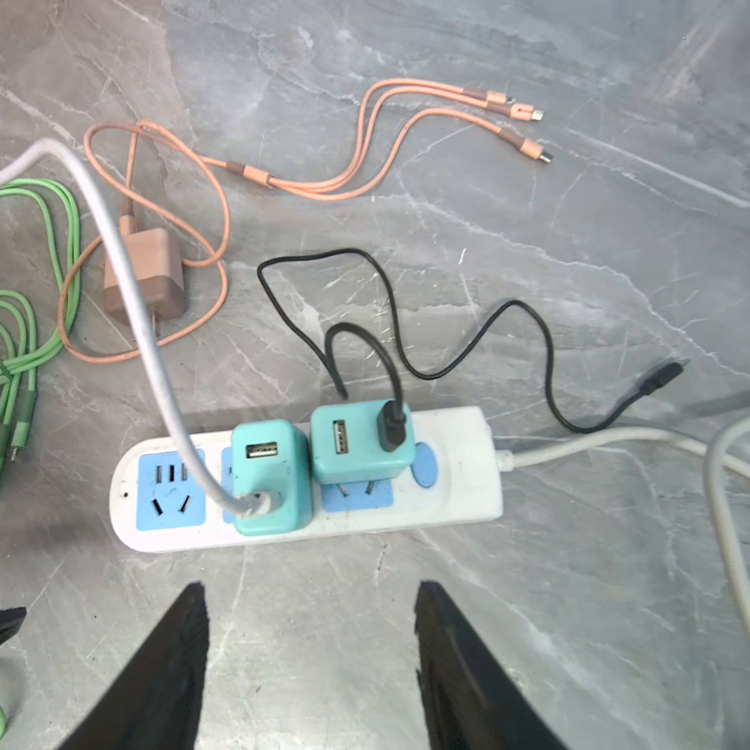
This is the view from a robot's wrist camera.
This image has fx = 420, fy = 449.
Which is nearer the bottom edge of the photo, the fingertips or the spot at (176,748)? the spot at (176,748)
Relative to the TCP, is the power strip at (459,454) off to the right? yes
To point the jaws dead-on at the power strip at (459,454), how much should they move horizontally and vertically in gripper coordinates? right: 70 millimeters, down: 39 millimeters
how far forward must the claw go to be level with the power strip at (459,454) approx. 102 millimeters
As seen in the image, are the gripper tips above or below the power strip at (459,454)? below
